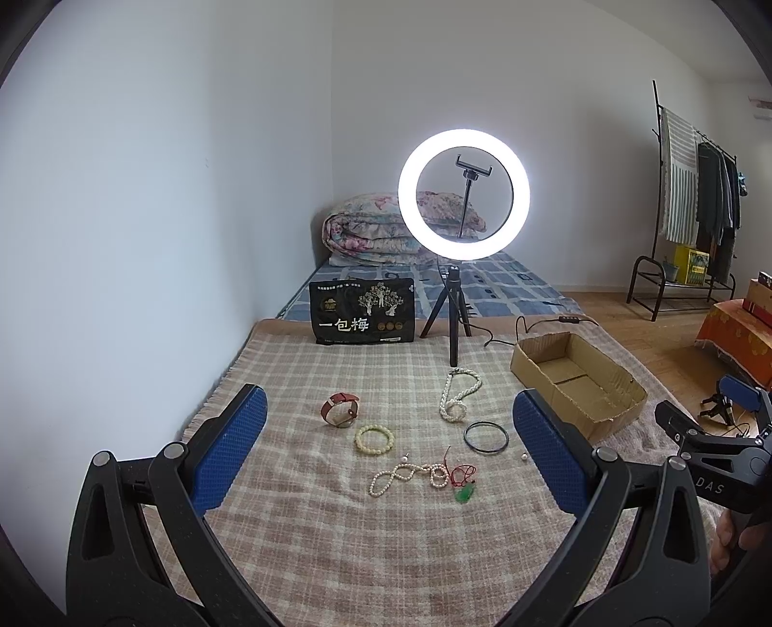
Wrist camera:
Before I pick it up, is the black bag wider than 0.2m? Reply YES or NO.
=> NO.
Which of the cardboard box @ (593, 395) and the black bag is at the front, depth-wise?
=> The cardboard box, by the look of it.
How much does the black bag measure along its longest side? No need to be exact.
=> Looks like 0.23m.
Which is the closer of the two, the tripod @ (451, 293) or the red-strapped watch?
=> Going with the red-strapped watch.
